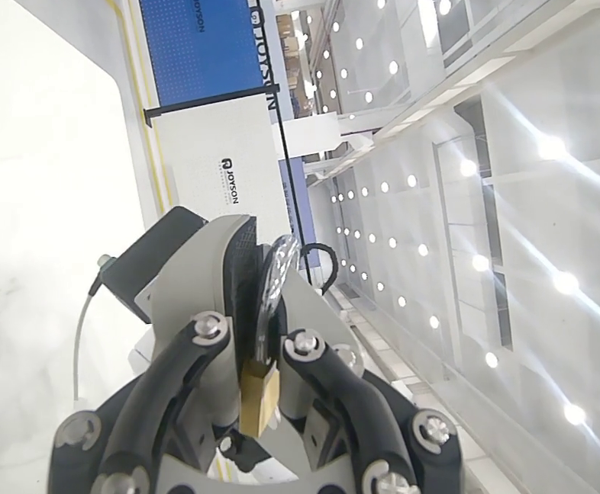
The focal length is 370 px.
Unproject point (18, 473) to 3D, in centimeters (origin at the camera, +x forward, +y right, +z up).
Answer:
(27.7, -24.0, -19.5)

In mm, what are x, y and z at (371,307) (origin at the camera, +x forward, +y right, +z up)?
(7757, 1481, -1266)

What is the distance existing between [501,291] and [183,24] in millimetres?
4971

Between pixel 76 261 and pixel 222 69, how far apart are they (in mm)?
3048

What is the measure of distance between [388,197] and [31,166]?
7.041 m

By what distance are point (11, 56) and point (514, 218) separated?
5088 mm

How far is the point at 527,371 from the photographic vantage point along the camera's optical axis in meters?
4.836

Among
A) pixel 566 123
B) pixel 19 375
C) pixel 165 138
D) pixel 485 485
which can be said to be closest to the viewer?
pixel 19 375

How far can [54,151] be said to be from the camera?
403 millimetres

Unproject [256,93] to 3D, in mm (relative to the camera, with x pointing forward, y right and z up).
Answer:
(3075, -365, 1307)

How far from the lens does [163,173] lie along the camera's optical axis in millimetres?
3097

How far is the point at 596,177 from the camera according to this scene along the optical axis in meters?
3.577

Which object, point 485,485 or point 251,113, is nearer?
point 251,113

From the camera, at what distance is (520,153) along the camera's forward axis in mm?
4279

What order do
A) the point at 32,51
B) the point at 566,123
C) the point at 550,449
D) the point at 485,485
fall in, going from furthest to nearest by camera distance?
the point at 485,485 → the point at 550,449 → the point at 566,123 → the point at 32,51

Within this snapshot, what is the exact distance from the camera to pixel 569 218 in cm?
392.4

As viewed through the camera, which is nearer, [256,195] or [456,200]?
[256,195]

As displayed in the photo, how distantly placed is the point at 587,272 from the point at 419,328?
11.530 ft

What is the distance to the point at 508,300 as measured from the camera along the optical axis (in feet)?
16.014

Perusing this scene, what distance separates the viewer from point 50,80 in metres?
0.415

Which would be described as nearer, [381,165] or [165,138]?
[165,138]

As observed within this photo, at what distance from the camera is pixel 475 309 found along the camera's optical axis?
564.4 centimetres

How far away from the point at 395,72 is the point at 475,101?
1598 millimetres
